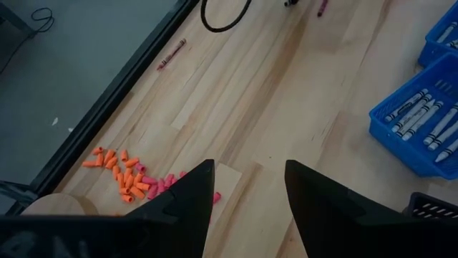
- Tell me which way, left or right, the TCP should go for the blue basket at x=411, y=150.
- Should be right.
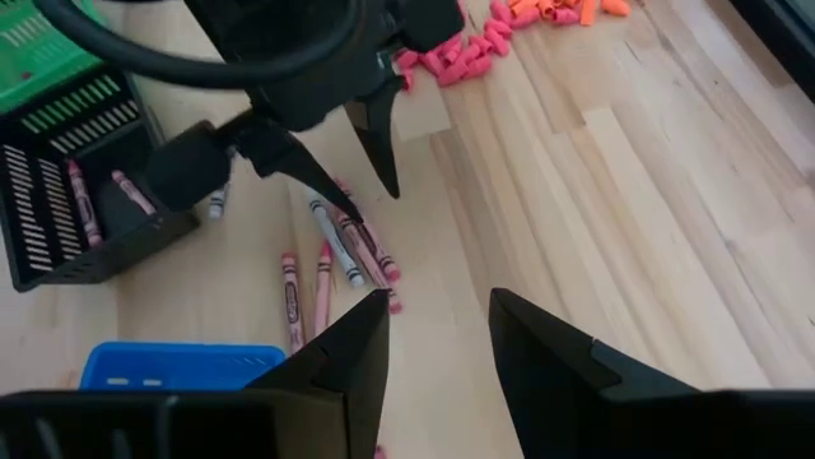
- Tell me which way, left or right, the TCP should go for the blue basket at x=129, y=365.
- Should be left.
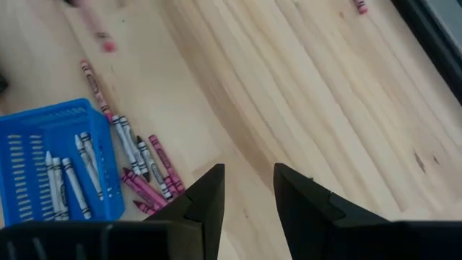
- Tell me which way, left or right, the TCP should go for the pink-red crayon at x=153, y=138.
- Should be left.
